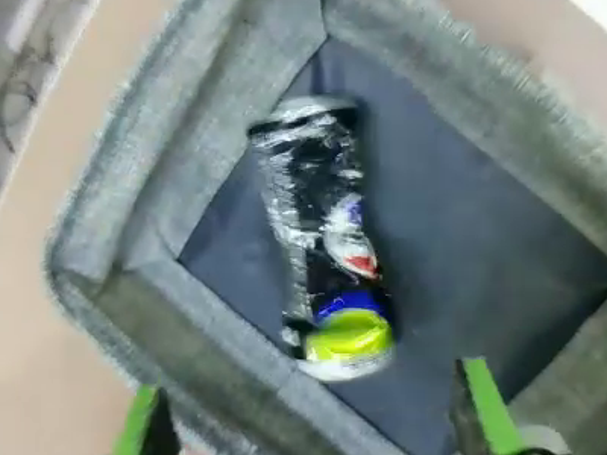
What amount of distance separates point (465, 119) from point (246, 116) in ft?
0.374

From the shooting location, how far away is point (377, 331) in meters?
0.253

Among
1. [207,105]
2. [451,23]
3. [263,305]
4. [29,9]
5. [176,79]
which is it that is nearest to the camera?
[451,23]

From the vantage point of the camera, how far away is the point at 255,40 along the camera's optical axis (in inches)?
10.75

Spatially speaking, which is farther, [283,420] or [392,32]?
[283,420]

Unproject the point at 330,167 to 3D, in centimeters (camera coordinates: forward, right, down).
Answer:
(25.5, 1.2, -2.8)

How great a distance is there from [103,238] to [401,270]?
16.2cm

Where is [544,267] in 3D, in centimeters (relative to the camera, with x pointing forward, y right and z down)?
(26.4, 12.4, 2.0)

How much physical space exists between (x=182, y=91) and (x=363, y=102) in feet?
0.302

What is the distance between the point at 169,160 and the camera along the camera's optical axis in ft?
0.958

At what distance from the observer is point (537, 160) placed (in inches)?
10.12

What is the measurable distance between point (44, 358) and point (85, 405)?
0.166ft

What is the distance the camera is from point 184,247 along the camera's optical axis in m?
0.322

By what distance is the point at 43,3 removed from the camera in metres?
1.302

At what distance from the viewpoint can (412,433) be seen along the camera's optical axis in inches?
11.75

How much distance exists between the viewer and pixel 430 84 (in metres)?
0.266

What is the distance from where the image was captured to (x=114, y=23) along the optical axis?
32.0 cm

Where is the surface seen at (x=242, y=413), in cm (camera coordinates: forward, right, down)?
(29.4, -3.4, 10.4)

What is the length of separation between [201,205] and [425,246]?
128 millimetres

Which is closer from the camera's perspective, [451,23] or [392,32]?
[451,23]

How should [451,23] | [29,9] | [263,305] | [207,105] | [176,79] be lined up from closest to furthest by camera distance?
1. [451,23]
2. [176,79]
3. [207,105]
4. [263,305]
5. [29,9]

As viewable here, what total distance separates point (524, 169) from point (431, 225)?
0.184 feet

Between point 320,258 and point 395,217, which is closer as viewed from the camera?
point 320,258
